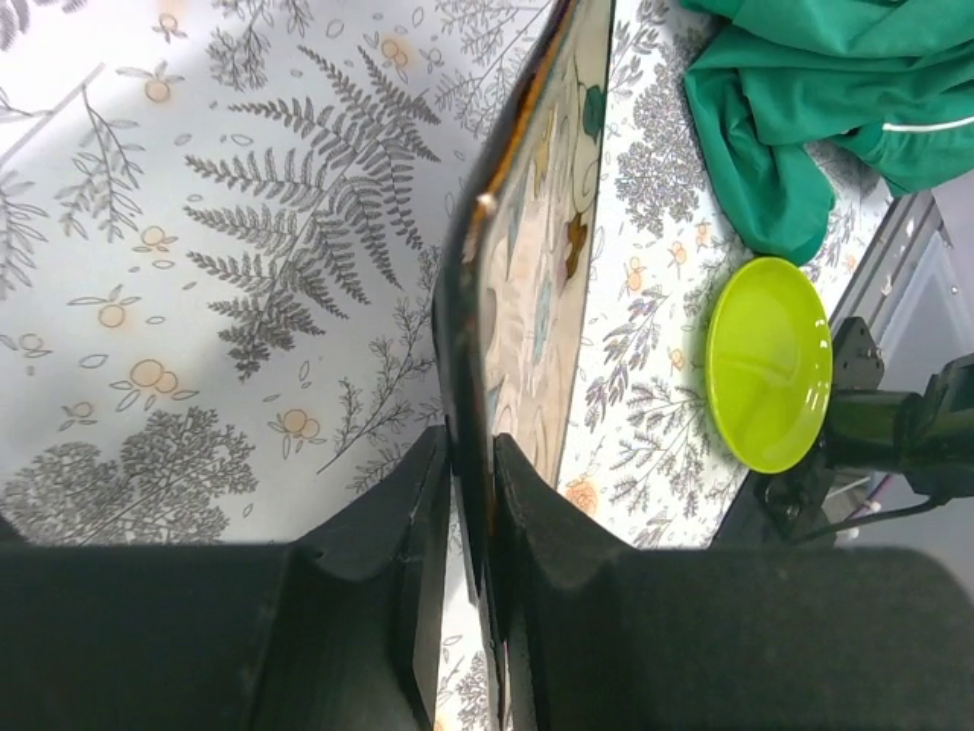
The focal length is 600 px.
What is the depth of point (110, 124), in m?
0.219
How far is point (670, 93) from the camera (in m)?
0.385
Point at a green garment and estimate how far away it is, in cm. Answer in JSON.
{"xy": [871, 76], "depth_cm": 35.2}
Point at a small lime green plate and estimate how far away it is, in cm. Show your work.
Position in the image: (769, 338)
Edge pixels: (768, 258), (768, 472)
Size in pixels = 472 - 258 = 214 px
Actual size: about 15.0 cm
Depth = focal length * actual size / size in pixels = 600 * 15.0 / 214 = 42.1 cm
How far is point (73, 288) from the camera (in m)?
0.213
